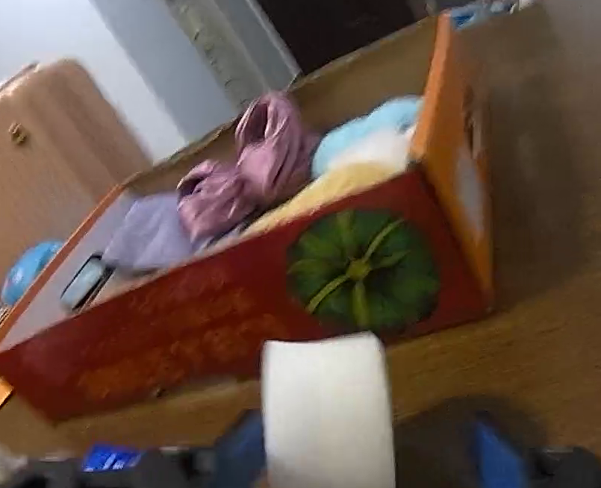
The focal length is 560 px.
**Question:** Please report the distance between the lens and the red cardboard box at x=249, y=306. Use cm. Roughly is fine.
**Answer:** 23

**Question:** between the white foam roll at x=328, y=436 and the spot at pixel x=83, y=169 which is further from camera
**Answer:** spot at pixel x=83, y=169

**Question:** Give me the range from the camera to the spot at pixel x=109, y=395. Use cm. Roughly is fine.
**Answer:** 31

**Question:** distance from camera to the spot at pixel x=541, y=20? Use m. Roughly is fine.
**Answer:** 0.47

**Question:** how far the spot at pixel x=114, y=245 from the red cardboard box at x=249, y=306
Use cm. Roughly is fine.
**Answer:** 25

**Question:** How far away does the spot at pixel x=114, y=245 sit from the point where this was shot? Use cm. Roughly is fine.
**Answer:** 45

